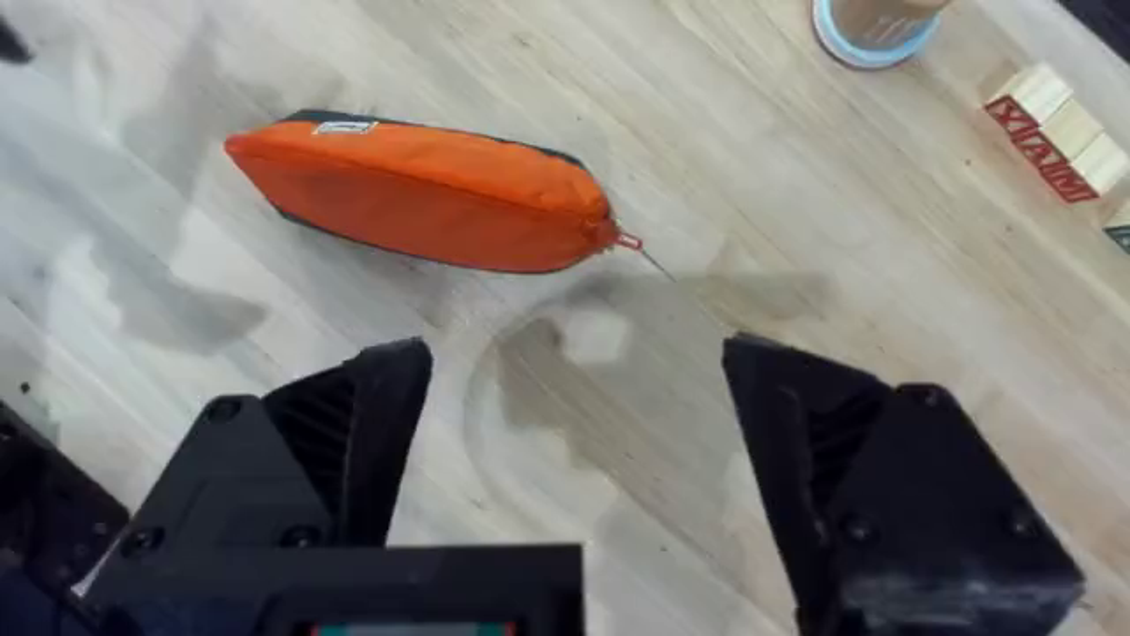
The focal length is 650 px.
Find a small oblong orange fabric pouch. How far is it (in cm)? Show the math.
Position in the image: (452, 196)
Opposite edges: (236, 161), (615, 224)
Span in the image = sqrt((615 - 236)^2 + (224 - 161)^2) = 384 px
Real span ≈ 23.2 cm
Distance from the camera = focal length * real span / span in the image = 650 * 23.2 / 384 = 39.3 cm
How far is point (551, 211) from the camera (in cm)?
37.3
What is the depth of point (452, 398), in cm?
45.4
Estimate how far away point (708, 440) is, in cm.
45.1
